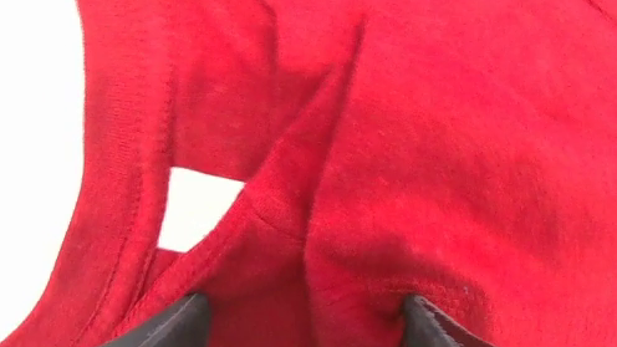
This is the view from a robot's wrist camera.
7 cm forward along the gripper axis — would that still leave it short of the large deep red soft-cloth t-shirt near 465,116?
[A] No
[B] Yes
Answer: A
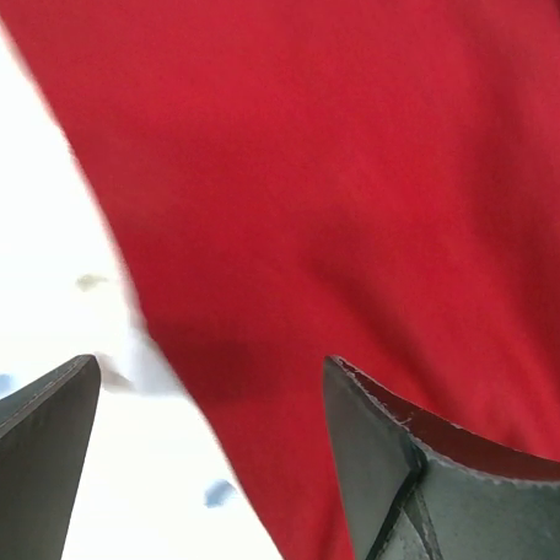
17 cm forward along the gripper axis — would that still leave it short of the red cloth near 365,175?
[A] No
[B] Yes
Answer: A
